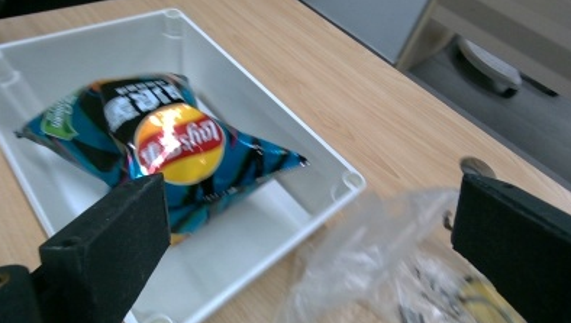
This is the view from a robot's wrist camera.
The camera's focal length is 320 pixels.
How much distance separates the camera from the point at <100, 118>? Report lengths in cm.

23.3

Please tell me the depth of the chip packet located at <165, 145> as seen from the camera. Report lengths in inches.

7.8

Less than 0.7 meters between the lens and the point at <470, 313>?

yes

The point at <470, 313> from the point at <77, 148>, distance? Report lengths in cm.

36.6

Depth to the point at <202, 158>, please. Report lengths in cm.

21.1

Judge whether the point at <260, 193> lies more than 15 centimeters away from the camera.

yes

